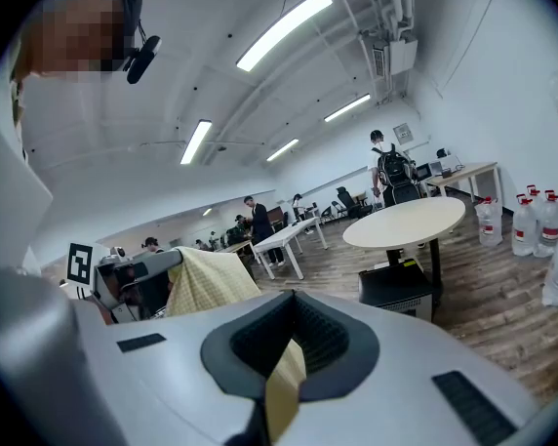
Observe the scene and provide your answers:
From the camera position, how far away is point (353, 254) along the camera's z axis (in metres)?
2.584

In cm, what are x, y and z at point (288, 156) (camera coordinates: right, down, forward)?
(39.4, -305.0, 632.3)

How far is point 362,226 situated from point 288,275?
2.093 m

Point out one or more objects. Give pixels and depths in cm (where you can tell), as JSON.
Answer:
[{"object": "garment", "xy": [208, 283], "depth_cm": 22.5}, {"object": "cream strip", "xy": [282, 386]}]

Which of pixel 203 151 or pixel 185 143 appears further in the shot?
pixel 203 151

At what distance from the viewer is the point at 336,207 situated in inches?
216.61

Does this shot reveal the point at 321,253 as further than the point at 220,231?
No

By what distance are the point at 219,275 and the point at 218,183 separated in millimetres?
5248

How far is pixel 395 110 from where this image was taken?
330.6cm

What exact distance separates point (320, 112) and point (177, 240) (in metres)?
7.313

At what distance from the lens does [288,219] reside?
7.425m

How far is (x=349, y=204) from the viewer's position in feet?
12.288

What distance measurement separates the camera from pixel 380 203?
4653mm

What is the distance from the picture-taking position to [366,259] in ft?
7.193

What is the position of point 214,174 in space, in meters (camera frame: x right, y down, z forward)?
(-2.304, -1.696, 4.817)

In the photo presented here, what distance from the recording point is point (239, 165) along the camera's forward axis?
5.674 metres

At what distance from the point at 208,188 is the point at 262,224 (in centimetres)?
236.5

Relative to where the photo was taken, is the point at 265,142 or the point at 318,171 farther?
the point at 318,171
